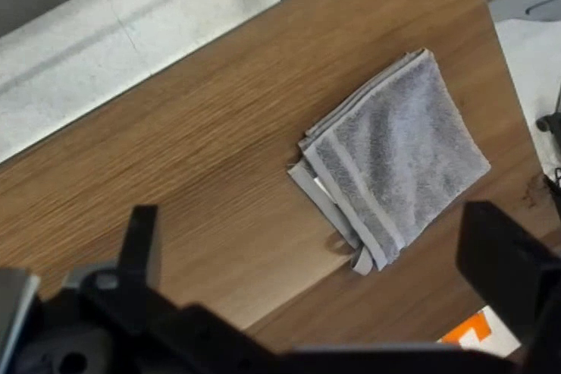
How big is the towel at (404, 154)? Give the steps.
Real size ~ 19.5 cm
Endpoints: (322, 211), (460, 117)
Apparent size = sqrt((460 - 322)**2 + (211 - 117)**2) = 167 px
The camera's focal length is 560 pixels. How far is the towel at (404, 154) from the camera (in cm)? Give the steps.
Depth = focal length * real size / apparent size = 560 * 19.5 / 167 = 65.4 cm
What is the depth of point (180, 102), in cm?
58.2
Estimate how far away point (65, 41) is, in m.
1.243
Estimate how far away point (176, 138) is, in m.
0.589
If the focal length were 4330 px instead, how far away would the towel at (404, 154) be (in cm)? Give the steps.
Depth = focal length * real size / apparent size = 4330 * 19.5 / 167 = 505.6 cm
